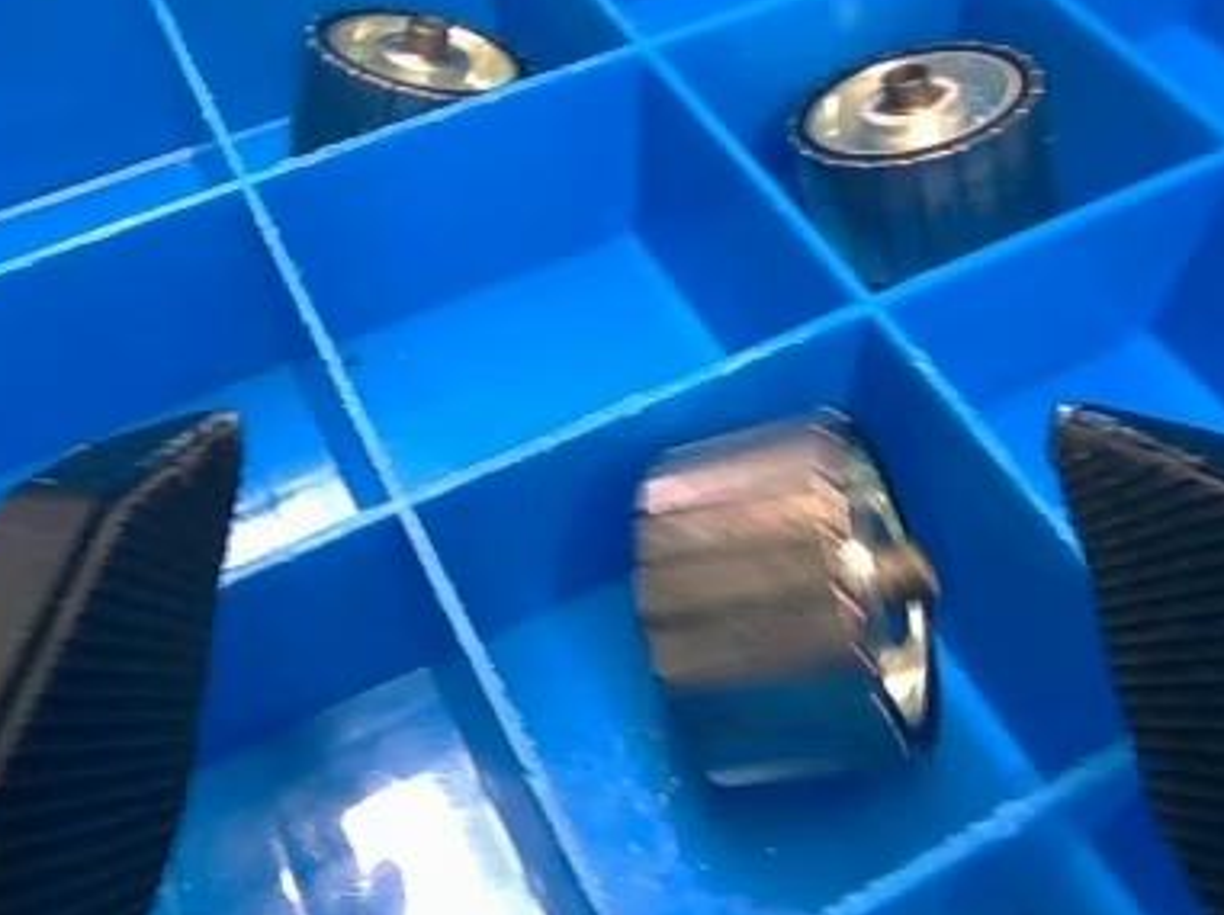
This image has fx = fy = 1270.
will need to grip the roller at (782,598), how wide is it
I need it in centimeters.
I'd put it at 3.0 cm.
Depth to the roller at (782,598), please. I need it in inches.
Estimated at 4.9 in.
